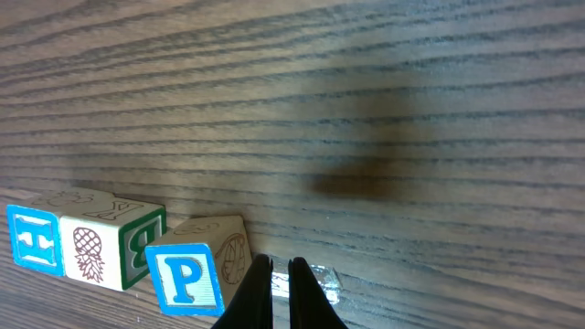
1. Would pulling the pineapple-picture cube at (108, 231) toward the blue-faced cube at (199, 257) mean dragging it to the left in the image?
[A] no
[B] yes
A
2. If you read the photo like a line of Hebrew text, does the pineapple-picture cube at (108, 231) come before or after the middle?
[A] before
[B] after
B
